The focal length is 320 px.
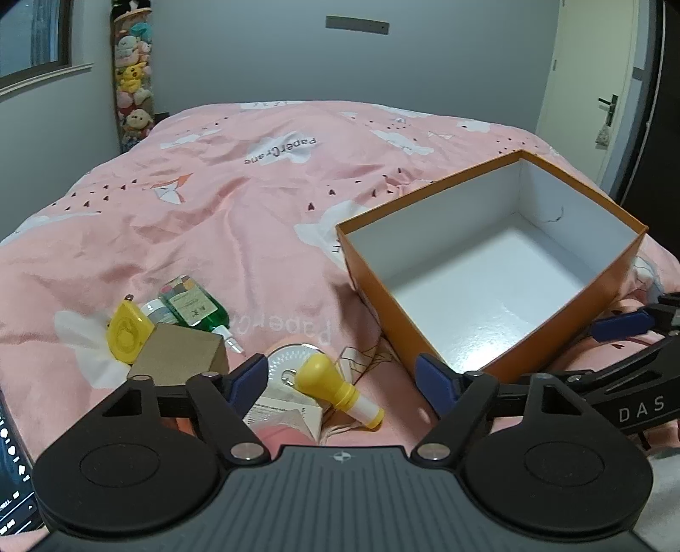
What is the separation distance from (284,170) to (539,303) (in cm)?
53.4

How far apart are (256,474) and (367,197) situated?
495 mm

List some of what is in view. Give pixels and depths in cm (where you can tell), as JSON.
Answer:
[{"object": "empty orange box", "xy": [369, 292]}, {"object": "green bottle", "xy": [191, 304], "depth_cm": 30.1}, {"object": "phone screen", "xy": [13, 467]}, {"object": "silver disc", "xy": [289, 356], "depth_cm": 28.9}, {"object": "white carton", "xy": [282, 406], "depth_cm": 23.9}, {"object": "brown cube box", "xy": [178, 354], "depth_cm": 20.0}]

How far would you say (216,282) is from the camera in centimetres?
35.3

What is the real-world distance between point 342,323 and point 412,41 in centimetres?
224.5

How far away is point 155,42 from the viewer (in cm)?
136.9

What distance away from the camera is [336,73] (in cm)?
181.2

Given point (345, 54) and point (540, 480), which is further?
point (345, 54)

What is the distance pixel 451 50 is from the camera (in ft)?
5.700

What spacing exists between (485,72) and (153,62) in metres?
2.413

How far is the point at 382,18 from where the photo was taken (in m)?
1.562

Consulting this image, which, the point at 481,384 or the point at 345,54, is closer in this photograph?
the point at 481,384

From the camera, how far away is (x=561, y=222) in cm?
36.1

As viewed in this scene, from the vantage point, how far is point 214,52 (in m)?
1.556

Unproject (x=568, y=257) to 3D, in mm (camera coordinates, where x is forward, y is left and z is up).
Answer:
(368, -323, 37)

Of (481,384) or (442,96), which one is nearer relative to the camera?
(481,384)

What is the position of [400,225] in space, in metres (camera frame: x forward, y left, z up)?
(0.367, -0.069, 0.069)

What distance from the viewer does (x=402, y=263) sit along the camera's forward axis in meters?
0.408
